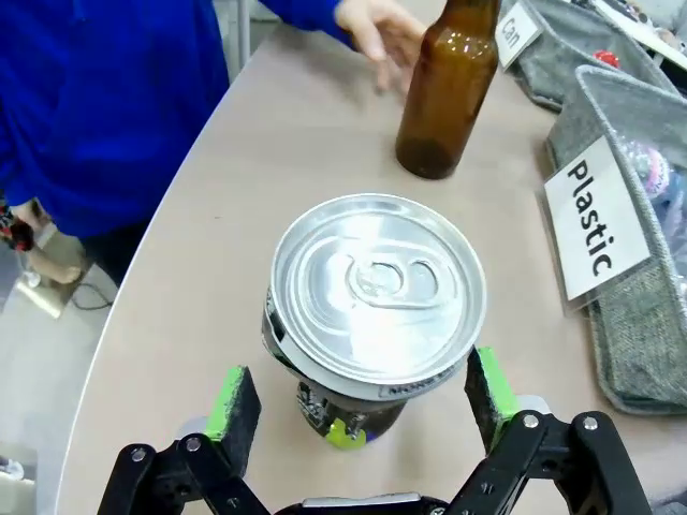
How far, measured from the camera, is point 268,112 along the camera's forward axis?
32.5cm

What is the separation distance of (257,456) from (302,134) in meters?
0.25

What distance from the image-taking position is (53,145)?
0.33m

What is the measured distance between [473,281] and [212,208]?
21.1 cm

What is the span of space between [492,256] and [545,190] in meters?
0.09

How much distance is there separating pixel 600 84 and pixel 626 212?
6.47 inches

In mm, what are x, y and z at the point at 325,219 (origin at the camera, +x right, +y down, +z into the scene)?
(-5, -12, 102)

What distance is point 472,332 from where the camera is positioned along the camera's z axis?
0.09m

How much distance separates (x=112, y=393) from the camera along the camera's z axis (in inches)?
7.26

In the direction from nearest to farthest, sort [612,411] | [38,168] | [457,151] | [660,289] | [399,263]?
[399,263], [660,289], [612,411], [457,151], [38,168]

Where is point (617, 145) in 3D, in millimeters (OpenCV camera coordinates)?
(191, -82, 216)

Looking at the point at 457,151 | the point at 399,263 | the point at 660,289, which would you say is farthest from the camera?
the point at 457,151

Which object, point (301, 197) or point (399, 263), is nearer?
point (399, 263)

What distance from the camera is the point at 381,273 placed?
9.6cm

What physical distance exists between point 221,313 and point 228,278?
0.02 m

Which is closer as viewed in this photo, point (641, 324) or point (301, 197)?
point (641, 324)

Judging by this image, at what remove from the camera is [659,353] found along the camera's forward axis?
16.4 centimetres

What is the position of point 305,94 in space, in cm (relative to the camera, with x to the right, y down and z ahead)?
(-3.7, -16.0, 34.4)

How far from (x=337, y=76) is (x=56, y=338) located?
1.27 meters

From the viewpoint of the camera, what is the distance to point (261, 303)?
0.742 feet

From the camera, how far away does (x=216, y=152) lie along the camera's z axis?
29.2cm

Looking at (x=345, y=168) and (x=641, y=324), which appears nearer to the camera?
(x=641, y=324)

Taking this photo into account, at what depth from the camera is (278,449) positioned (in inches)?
7.15
